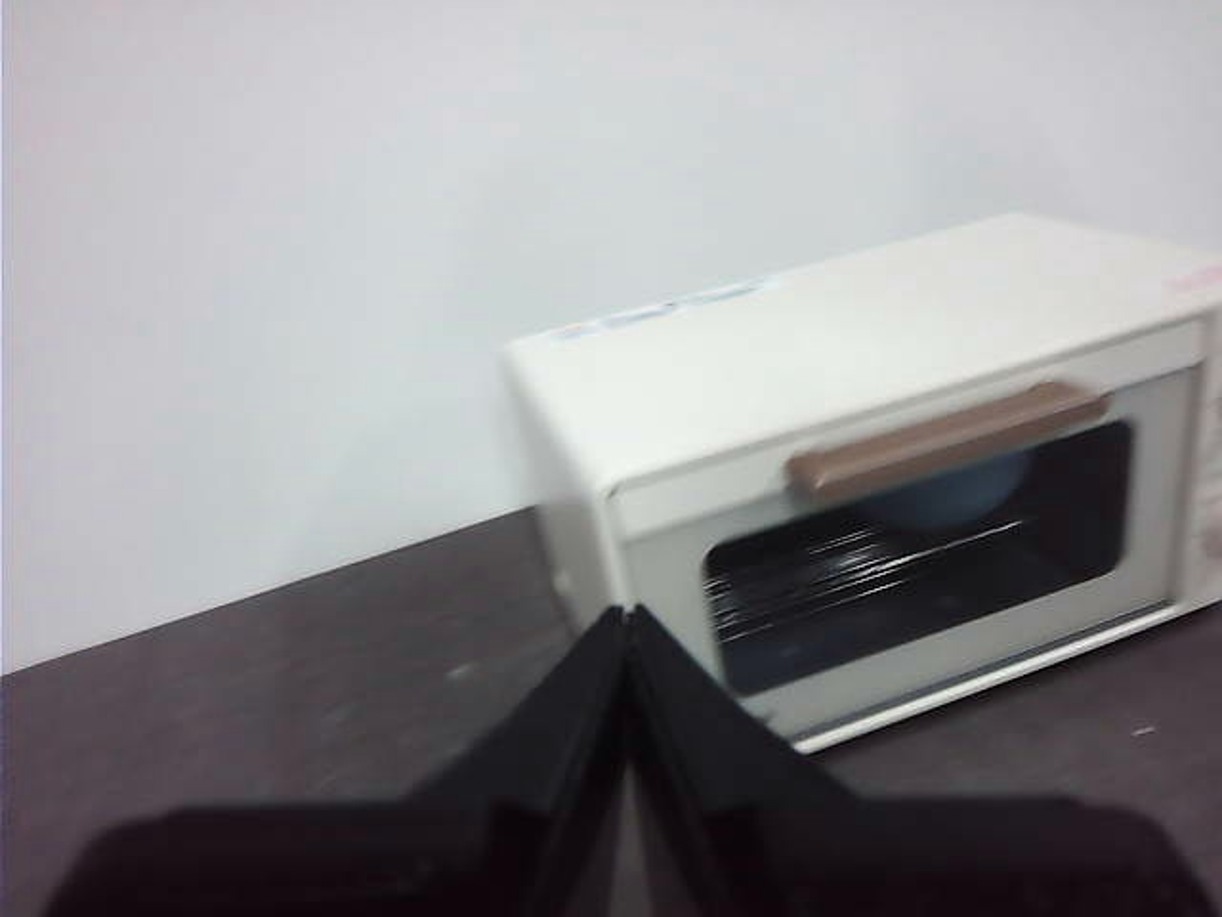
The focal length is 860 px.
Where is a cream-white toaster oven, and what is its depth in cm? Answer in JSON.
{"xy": [898, 476], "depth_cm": 34.8}
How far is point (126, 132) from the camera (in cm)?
56.5
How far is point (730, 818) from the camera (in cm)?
6.4
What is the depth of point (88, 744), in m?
0.58
